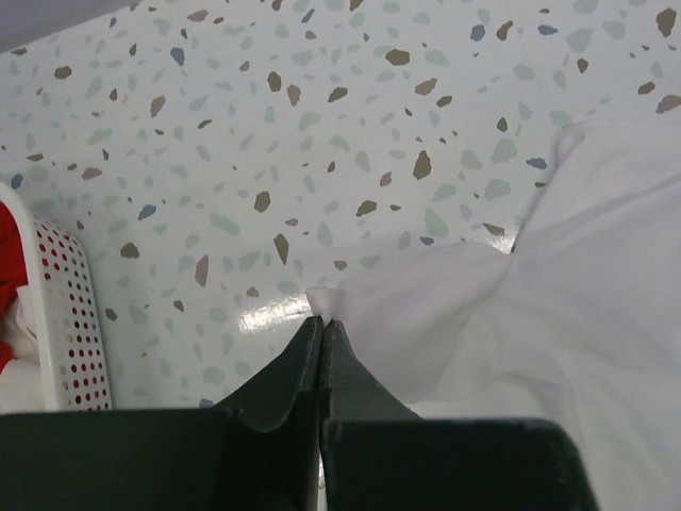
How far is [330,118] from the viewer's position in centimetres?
36.3

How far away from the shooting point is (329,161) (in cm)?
35.8

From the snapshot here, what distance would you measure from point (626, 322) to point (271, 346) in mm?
274

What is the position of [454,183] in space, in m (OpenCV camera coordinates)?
(0.088, -0.062, 0.340)

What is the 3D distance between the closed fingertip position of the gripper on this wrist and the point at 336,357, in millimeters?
46

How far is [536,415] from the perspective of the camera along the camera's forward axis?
0.997 feet

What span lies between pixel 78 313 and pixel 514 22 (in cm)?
43.6

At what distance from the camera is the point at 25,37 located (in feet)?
1.393

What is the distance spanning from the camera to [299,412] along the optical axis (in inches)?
2.88

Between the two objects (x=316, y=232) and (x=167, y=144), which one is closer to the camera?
(x=316, y=232)

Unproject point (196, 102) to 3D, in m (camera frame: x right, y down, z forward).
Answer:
(-0.141, -0.146, 0.384)

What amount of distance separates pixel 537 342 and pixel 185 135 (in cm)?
35.0

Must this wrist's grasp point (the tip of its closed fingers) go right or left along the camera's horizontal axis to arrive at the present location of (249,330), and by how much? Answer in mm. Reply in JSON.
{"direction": "left", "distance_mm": 74}

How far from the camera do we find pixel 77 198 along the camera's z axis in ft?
1.274

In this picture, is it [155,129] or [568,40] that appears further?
[155,129]

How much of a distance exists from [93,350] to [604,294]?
1.333 ft

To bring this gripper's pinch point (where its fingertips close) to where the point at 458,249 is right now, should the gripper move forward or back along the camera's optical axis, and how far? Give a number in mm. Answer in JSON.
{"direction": "forward", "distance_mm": 182}

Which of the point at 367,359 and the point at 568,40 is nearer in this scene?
the point at 367,359

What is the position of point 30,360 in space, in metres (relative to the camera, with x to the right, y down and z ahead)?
(-0.226, 0.072, 0.293)

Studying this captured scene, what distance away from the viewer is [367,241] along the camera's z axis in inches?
13.54

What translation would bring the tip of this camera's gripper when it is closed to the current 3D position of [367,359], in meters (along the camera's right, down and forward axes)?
(0.024, 0.052, 0.168)

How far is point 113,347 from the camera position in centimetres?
36.3

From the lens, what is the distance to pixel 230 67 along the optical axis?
1.261 feet

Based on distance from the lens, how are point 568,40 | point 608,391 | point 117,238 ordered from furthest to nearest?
point 117,238
point 568,40
point 608,391

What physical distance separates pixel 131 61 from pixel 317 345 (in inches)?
16.25

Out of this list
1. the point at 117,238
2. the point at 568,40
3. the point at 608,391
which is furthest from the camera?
the point at 117,238
